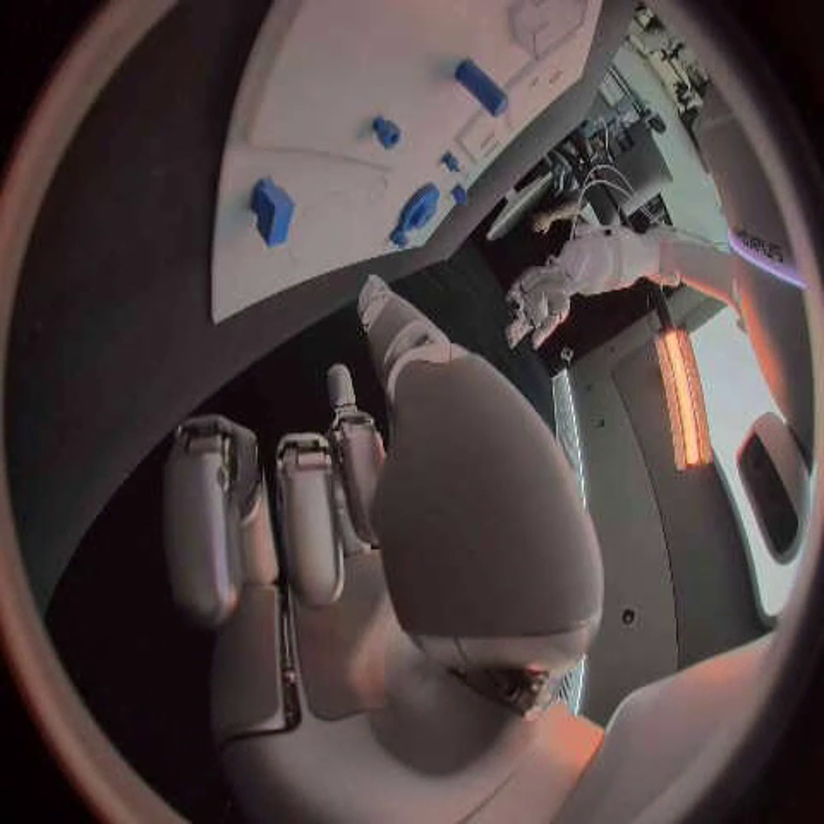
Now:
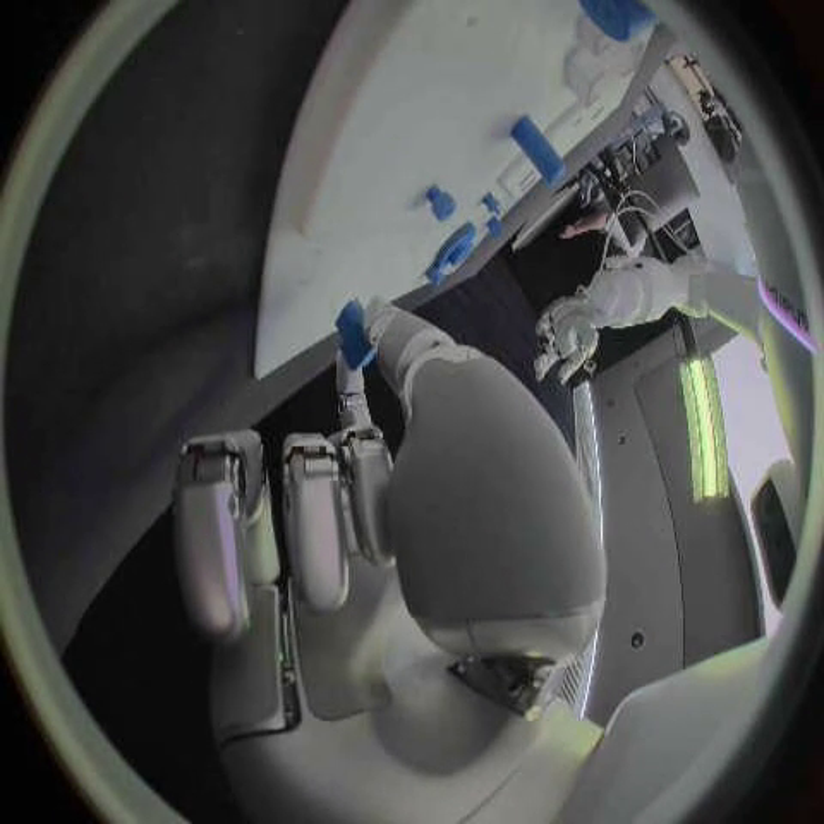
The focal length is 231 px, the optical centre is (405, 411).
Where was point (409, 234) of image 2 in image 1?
[366, 182]
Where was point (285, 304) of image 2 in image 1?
[242, 237]
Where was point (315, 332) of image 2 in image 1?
[275, 279]
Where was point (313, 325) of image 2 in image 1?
[273, 269]
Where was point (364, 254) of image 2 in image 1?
[320, 195]
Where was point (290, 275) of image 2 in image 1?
[246, 203]
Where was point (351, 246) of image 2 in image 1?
[305, 182]
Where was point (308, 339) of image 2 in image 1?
[268, 286]
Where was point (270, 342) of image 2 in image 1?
[228, 284]
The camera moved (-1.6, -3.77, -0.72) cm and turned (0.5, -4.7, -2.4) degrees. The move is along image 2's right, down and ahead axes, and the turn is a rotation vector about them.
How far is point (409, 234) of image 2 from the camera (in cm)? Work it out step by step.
In image 1: (366, 182)
Lens distortion: too large to triangulate
Depth: about 16.3 cm
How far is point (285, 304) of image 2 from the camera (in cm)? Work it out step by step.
In image 1: (242, 237)
Lens distortion: too large to triangulate
Depth: about 12.1 cm
